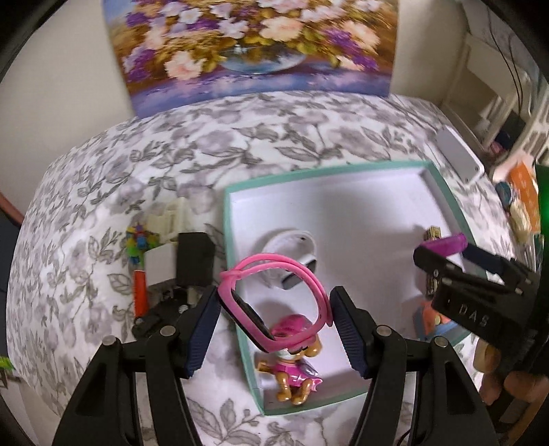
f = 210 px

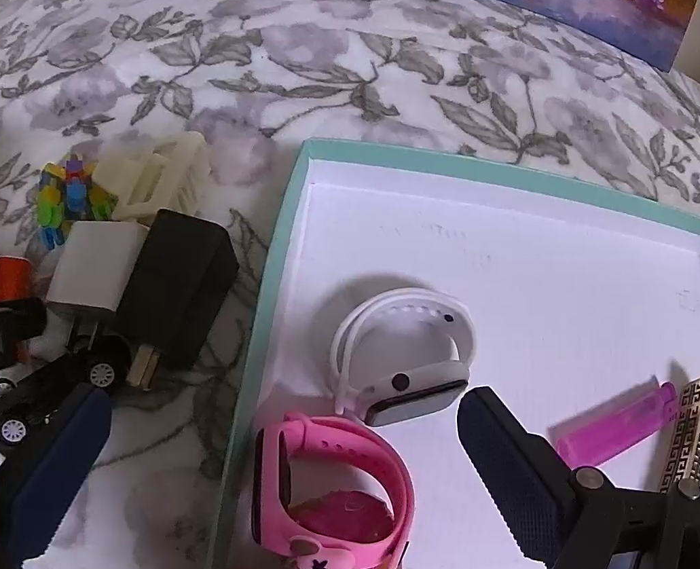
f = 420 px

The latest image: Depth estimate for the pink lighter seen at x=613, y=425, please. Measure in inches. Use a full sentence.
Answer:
The scene depth at the pink lighter seen at x=613, y=425 is 6.1 inches.
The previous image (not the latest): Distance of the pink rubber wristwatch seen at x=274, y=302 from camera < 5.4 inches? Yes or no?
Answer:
No.
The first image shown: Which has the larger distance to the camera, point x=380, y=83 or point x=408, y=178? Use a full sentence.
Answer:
Between point x=408, y=178 and point x=380, y=83, the one that lies farther from the camera is point x=380, y=83.
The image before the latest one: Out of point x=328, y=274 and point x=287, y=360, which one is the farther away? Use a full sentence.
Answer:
Comparing point x=287, y=360 and point x=328, y=274, the more distant object is point x=328, y=274.
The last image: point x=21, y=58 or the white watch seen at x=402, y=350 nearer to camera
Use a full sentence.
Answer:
Between point x=21, y=58 and the white watch seen at x=402, y=350, the one that comes first in depth is the white watch seen at x=402, y=350.
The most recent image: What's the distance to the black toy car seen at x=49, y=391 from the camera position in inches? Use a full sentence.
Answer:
Seen from the camera, the black toy car seen at x=49, y=391 lies at a depth of 5.1 inches.
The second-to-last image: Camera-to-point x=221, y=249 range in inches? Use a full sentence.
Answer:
Measured from the camera, point x=221, y=249 is 8.8 inches away.
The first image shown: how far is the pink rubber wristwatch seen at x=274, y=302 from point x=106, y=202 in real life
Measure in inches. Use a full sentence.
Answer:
A straight line from point x=106, y=202 to the pink rubber wristwatch seen at x=274, y=302 would be 11.6 inches long.
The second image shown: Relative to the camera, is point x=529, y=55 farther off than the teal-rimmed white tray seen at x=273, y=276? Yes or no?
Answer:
Yes.
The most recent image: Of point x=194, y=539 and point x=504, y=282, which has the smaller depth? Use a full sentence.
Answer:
Measured from the camera, the closer of point x=194, y=539 and point x=504, y=282 is point x=194, y=539.
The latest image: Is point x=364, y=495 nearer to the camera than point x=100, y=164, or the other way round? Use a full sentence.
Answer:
Between point x=100, y=164 and point x=364, y=495, the lens is nearest to point x=364, y=495.
